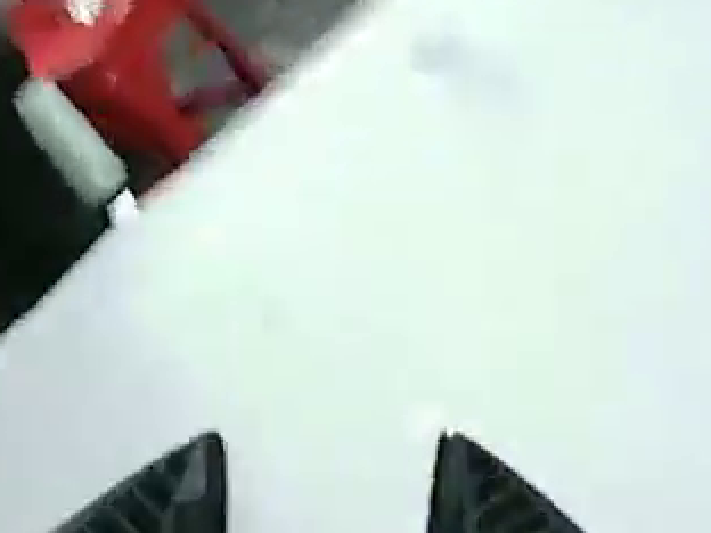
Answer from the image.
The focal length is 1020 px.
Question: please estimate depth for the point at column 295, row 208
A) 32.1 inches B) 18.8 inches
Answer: B

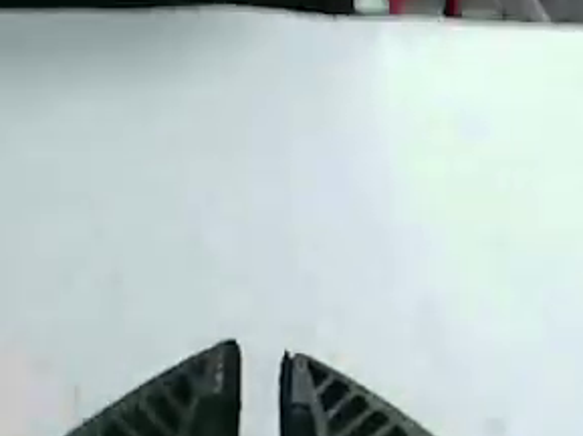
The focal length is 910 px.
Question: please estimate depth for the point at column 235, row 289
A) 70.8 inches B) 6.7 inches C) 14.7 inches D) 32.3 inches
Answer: C

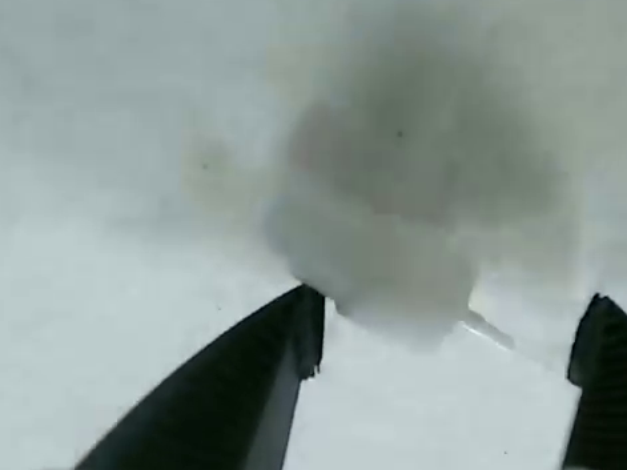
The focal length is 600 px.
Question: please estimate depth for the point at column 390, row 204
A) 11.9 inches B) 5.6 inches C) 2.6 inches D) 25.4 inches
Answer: B

